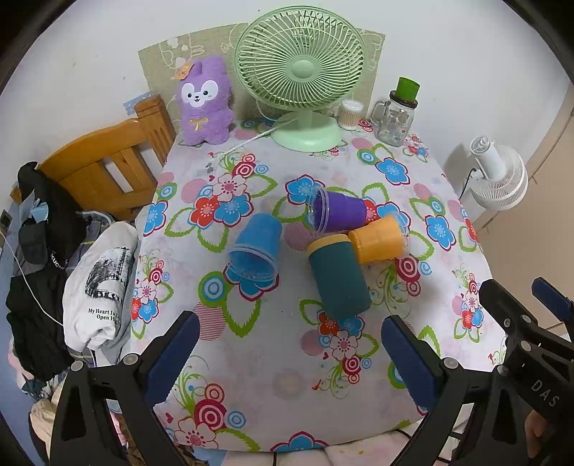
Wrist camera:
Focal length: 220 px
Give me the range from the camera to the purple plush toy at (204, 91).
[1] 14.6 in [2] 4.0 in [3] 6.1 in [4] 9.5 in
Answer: [1] 14.6 in
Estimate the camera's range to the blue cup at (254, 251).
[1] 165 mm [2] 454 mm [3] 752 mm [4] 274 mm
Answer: [4] 274 mm
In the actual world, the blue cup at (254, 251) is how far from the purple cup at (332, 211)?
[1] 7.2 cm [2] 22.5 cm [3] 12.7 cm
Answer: [3] 12.7 cm
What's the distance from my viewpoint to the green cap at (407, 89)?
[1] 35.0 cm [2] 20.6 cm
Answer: [1] 35.0 cm
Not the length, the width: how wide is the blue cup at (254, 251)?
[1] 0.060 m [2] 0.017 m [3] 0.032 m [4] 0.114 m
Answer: [1] 0.060 m
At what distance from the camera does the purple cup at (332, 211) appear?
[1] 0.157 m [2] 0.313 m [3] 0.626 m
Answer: [2] 0.313 m
